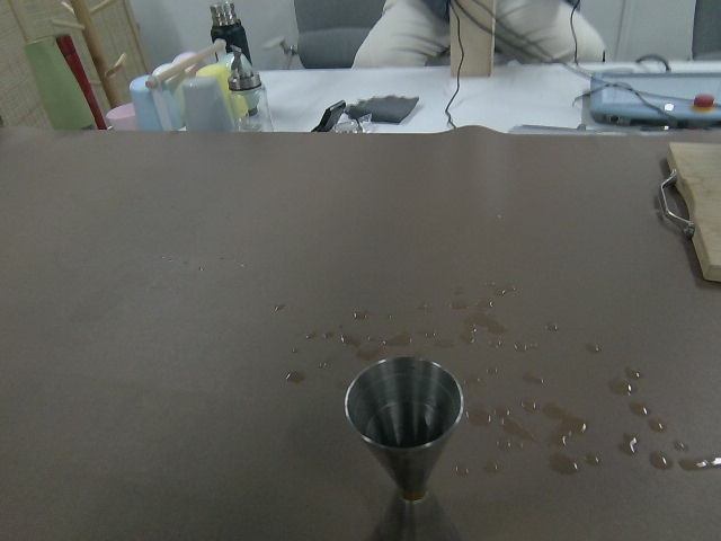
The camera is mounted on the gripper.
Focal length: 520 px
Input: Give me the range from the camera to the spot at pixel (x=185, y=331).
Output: About 459 mm.
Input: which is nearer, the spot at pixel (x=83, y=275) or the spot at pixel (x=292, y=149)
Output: It's the spot at pixel (x=83, y=275).
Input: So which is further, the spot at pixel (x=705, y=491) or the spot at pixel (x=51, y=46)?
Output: The spot at pixel (x=51, y=46), I'd say.
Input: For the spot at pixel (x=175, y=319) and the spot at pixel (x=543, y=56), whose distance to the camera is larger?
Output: The spot at pixel (x=543, y=56) is more distant.
